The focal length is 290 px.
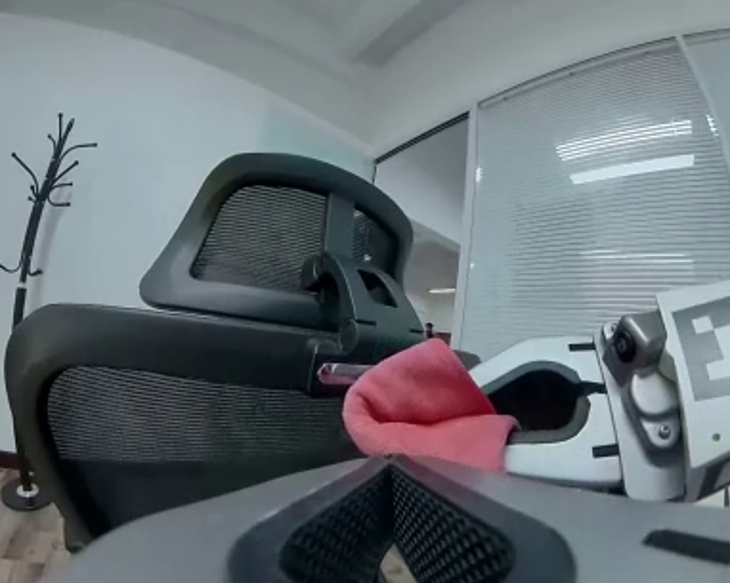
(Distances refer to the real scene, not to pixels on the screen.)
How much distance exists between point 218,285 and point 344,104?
8.028 feet

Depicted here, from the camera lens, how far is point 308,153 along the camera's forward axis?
189.5cm

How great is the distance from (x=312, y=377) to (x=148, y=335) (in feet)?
0.371

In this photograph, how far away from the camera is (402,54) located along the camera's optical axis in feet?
7.065

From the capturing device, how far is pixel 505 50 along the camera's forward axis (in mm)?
1318

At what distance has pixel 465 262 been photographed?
1.345 m

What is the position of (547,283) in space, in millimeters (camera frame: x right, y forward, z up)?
(728, 1027, 36)

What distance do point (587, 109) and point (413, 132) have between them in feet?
3.694

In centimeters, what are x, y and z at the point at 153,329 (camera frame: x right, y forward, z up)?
(-13.3, 15.8, -2.3)

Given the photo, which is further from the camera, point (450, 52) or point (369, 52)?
point (369, 52)

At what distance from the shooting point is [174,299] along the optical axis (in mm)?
222

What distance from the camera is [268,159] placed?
287 mm

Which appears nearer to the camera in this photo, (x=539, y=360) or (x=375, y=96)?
(x=539, y=360)

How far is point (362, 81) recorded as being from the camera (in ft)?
7.550

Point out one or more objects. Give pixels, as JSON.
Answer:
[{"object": "thin black coat stand", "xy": [50, 188]}]

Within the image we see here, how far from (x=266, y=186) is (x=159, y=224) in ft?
4.787

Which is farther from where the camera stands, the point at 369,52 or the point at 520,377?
the point at 369,52

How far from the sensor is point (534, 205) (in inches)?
43.99
